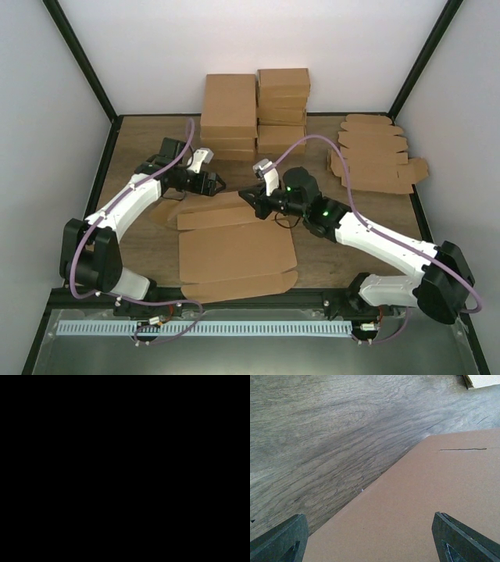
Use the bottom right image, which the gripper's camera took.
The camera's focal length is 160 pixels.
Measure the gap from the fingertips to the cardboard at pixel (421,500). No need to be exact. Write numbers in words.
nine centimetres
